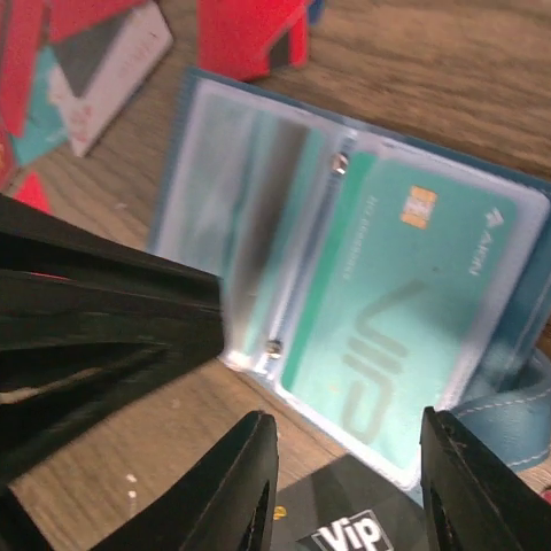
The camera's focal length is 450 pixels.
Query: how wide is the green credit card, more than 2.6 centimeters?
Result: Yes
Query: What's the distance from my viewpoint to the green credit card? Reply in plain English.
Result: The distance between the lens and the green credit card is 13 centimeters.
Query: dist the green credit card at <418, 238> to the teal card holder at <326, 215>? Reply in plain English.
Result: Measured in 3D, the distance from the green credit card at <418, 238> to the teal card holder at <326, 215> is 3 centimeters.
